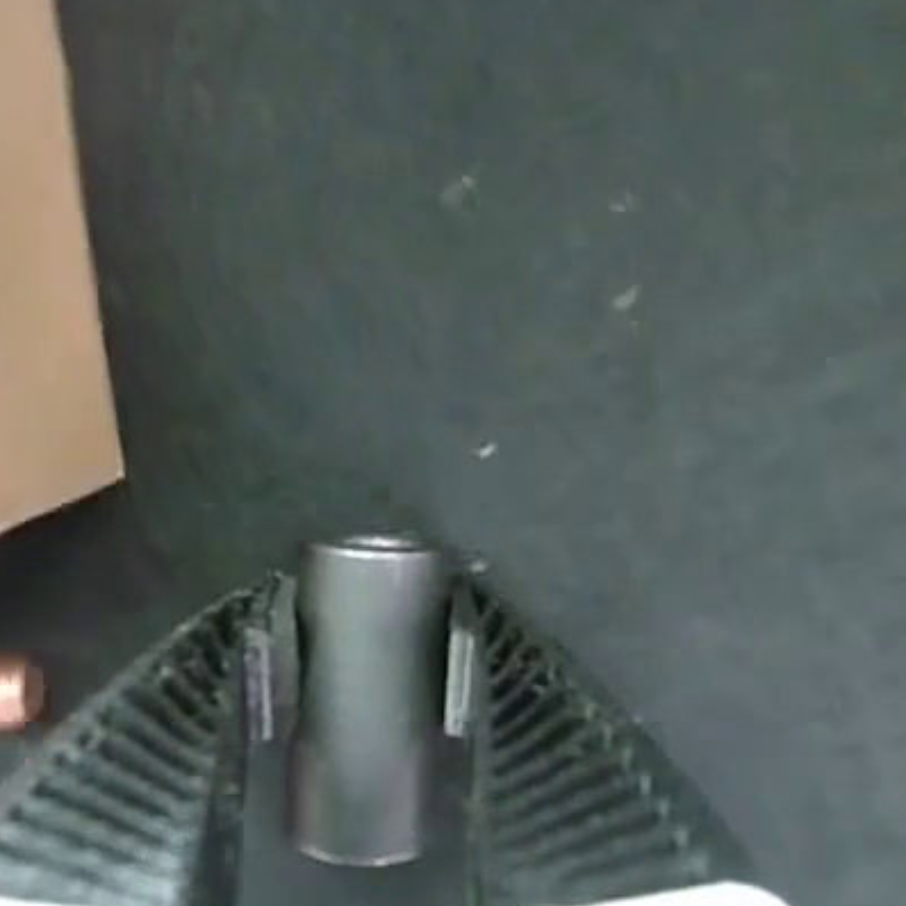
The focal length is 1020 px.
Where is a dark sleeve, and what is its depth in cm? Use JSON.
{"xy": [360, 693], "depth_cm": 12.4}
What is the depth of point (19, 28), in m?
0.116
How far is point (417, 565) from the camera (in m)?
0.125
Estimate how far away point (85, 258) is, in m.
0.129
